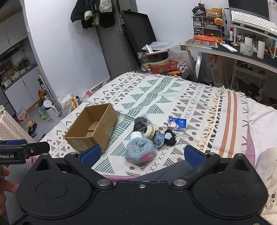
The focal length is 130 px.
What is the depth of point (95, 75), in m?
1.789
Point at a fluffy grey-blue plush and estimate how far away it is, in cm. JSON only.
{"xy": [140, 151], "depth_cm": 39.1}
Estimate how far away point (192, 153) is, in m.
0.107
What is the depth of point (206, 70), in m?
1.020
